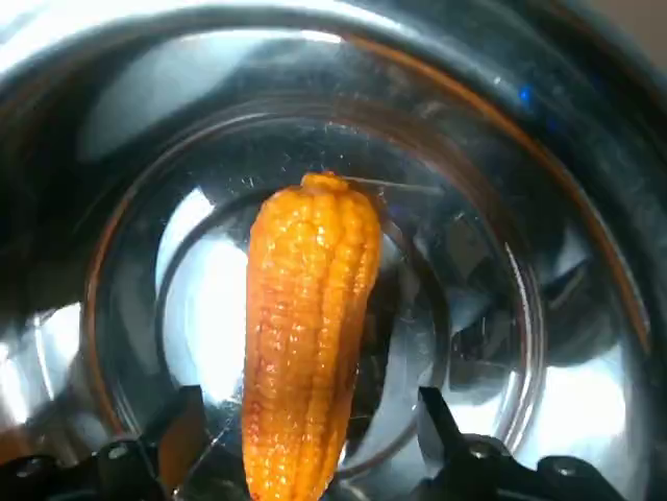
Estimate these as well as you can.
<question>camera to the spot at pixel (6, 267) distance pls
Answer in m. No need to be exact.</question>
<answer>0.16</answer>
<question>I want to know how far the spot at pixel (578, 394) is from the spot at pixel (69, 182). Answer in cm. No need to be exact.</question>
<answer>21</answer>
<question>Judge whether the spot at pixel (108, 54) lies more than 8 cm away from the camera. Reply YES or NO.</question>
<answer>YES.</answer>
